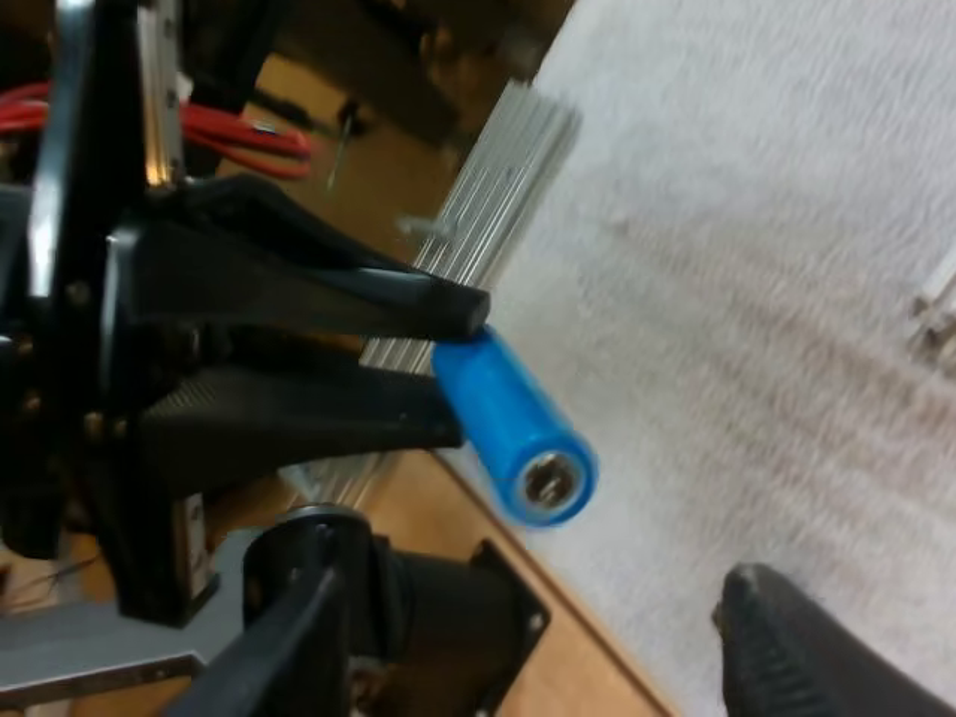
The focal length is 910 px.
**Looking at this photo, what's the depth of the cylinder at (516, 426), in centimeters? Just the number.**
16.3

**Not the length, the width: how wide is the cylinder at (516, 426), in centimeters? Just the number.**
1.8

